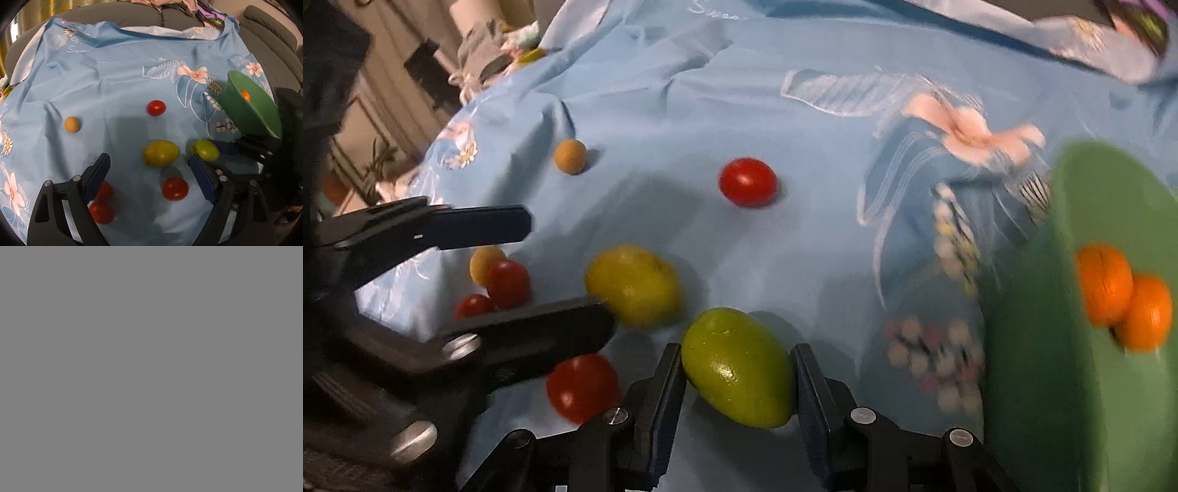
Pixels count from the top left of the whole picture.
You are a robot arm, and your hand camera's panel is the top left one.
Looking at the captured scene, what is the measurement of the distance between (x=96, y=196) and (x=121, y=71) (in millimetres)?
205

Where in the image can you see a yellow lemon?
(161,155)

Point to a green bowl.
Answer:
(252, 113)

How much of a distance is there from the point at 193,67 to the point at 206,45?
257 millimetres

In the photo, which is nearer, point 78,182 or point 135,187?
point 78,182

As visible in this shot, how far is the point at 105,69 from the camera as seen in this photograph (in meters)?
0.222

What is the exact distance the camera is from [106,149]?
150 millimetres

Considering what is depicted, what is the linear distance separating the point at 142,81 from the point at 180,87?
7.6 cm

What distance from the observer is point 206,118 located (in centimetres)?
19.0

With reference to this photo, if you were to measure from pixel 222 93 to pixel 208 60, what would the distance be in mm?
260

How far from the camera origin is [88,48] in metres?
0.313

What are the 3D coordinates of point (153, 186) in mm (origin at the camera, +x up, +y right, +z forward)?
(-80, 2, 131)

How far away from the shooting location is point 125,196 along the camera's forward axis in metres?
0.120

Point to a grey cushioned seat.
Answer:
(151, 20)

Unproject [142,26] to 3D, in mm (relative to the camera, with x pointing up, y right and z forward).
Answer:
(406, -37, 356)

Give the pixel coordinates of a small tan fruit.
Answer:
(72, 124)

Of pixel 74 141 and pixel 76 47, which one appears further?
pixel 76 47

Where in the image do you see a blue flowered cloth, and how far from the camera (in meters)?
[113, 79], 0.190 meters

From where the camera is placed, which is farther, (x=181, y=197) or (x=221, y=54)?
(x=221, y=54)

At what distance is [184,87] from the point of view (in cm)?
21.5

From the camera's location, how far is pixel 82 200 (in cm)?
4.8

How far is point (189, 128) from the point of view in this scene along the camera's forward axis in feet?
0.611
